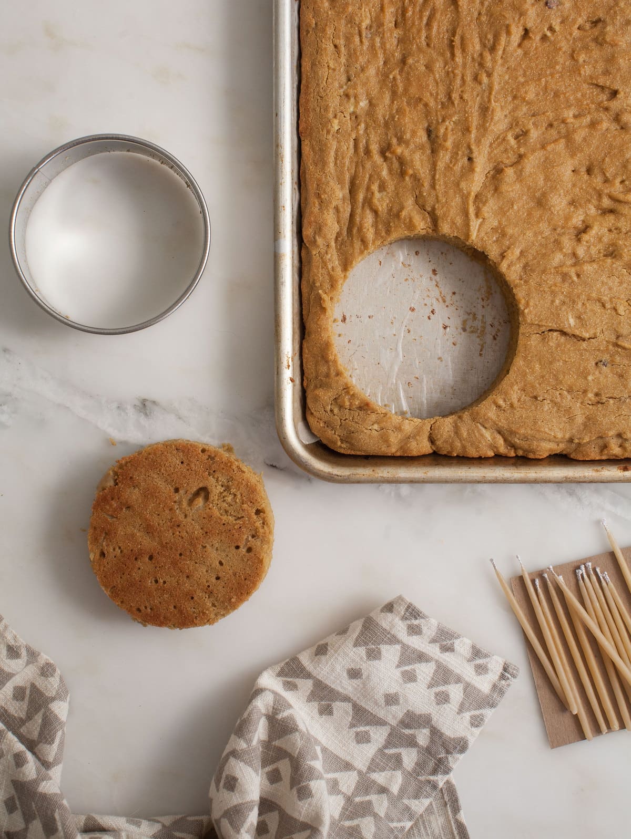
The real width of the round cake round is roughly 9.6 cm.
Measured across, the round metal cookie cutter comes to 10.0 cm.
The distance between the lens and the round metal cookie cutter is 36.5 cm.
